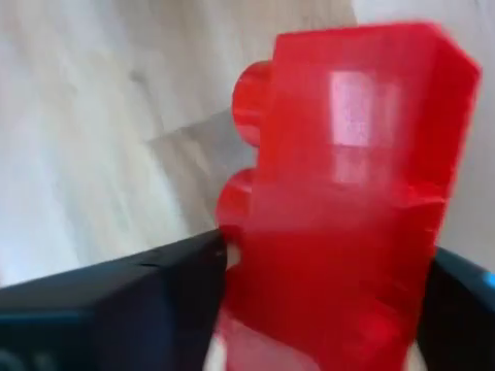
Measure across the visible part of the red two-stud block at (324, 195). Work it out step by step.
Actual size: about 5.5 cm
Endpoints: (228, 182), (442, 213)
Size in pixels = sqrt((442 - 228)^2 + (213 - 182)^2) = 216 px
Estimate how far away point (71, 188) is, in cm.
13.6
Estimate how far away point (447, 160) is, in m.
0.076
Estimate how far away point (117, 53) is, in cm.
12.6
